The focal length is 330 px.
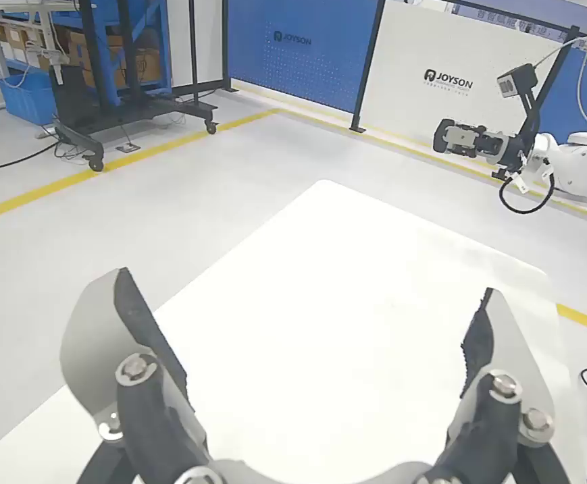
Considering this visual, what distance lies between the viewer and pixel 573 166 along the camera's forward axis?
46.2 centimetres

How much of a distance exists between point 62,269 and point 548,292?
1605 mm

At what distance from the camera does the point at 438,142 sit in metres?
0.508

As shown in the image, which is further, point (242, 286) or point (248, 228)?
point (248, 228)

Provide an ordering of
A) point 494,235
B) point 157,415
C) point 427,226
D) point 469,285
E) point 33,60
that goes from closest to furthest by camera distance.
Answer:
point 157,415
point 469,285
point 427,226
point 494,235
point 33,60

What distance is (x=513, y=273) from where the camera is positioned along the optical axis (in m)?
0.656

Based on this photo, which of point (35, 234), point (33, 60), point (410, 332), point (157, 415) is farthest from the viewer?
point (33, 60)

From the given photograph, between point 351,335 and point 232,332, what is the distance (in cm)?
16.9

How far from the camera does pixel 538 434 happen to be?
0.225 feet

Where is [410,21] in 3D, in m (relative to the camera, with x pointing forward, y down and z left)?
(2.647, -1.781, -0.939)

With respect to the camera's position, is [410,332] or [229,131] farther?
[229,131]

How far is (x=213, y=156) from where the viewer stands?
233.7 cm

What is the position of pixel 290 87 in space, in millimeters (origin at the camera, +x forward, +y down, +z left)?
(3456, -1572, 23)

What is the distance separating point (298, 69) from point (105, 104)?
72.28 inches

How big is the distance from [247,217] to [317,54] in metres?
2.189

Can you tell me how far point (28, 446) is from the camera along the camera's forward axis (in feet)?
0.920

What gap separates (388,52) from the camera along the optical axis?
2.842 m

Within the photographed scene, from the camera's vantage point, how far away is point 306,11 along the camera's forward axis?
3022 millimetres

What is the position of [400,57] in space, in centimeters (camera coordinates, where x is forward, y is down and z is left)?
(281.2, -157.5, -91.0)

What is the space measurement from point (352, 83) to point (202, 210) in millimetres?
2157

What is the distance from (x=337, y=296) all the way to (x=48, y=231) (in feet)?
4.988

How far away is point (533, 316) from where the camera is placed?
0.551 metres

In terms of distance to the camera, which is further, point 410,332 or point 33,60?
point 33,60
